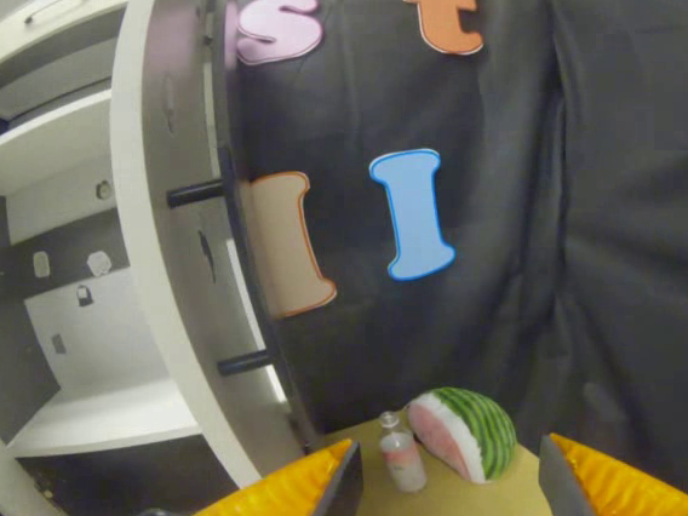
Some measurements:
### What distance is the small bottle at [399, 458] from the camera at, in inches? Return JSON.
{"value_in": 21.0}

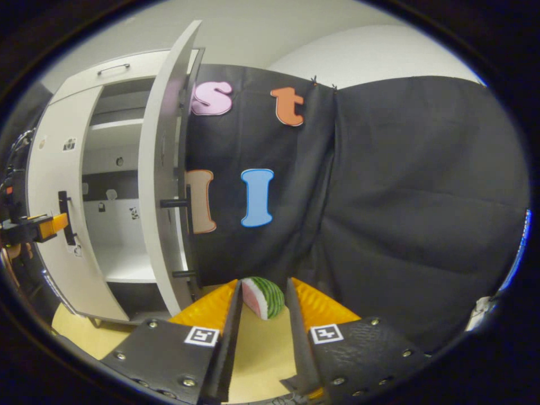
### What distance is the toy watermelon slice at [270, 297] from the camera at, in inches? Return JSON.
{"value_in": 22.1}

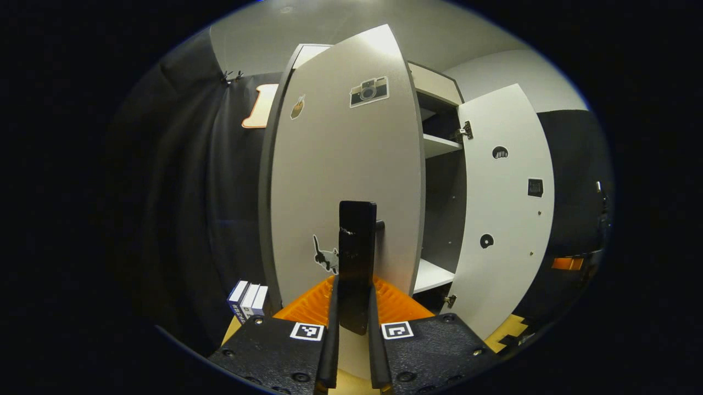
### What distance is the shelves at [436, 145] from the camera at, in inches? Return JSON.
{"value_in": 17.2}

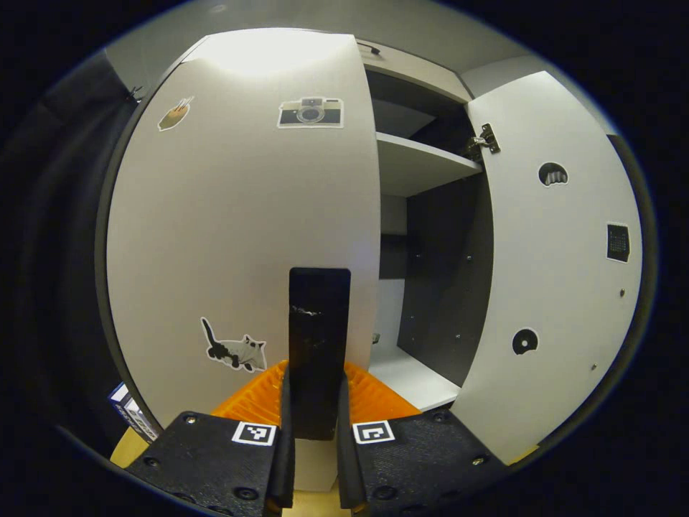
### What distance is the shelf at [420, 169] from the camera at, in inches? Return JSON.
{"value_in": 14.0}

